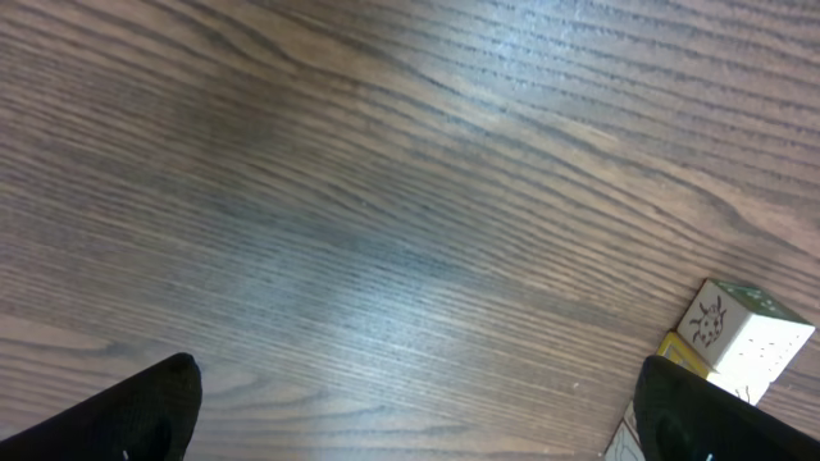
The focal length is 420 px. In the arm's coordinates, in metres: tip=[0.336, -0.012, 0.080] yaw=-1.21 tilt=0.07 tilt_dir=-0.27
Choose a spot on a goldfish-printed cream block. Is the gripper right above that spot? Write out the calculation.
Goldfish-printed cream block: pixel (747, 333)
Going straight down, the gripper lands at: (400, 229)
Gap right in the image ≈ 0.141 m
Gap up in the image ≈ -0.034 m
Image right, in the arm's axes = (cos(yaw), sin(yaw)) = (cos(-1.21), sin(-1.21)) = (0.353, -0.936)
Image up, in the arm's axes = (-sin(yaw), cos(yaw)) = (0.936, 0.353)
Move = gap right × image right + gap up × image up = 0.141 × (0.353, -0.936) + (-0.034) × (0.936, 0.353) = (0.018, -0.144) m
New position = tip + move = (0.336, -0.012) + (0.018, -0.144) = (0.354, -0.156) m
Distance to move = √(0.018² + (-0.144)²) = 0.145 m
Lined up (within 0.02 m)? 0.145 ≥ 0.02, so no
